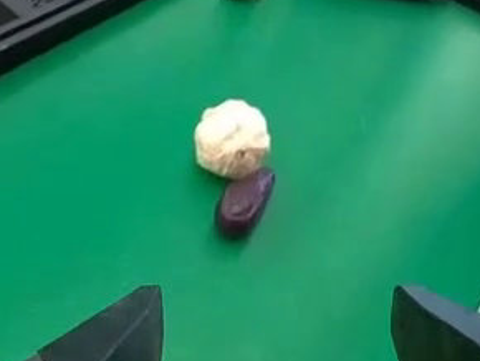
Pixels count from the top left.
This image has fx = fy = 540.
The small dark purple vegetable is roughly 25 mm across.
The camera is separated from the small dark purple vegetable by 302 mm.
Relative to the camera, the whitish garlic-like bulb sits at a depth of 311 mm.
